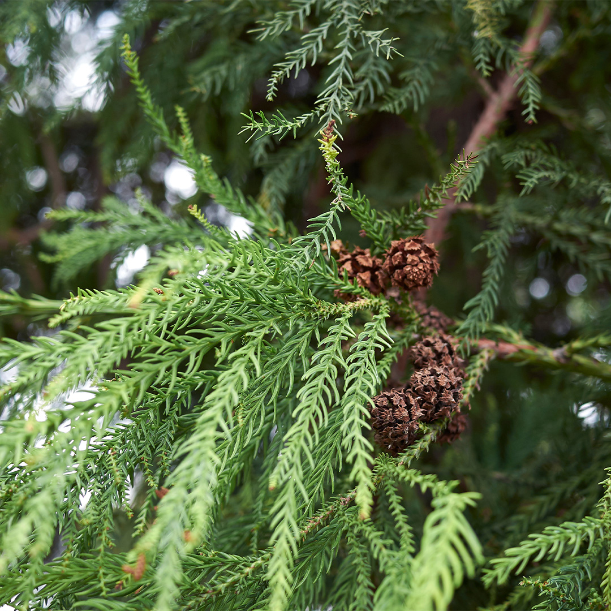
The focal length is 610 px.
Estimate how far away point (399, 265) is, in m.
0.199
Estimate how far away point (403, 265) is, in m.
0.199
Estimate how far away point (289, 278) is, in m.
0.179
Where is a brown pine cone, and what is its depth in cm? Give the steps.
Pixel: (395, 419)
Edges: (394, 455), (397, 388)
Span in pixels = sqrt((397 - 394)^2 + (455 - 388)^2) = 67 px
True span ≈ 2.0 cm
Distance = focal length * true span / span in pixels = 610 * 2.0 / 67 = 18.2 cm
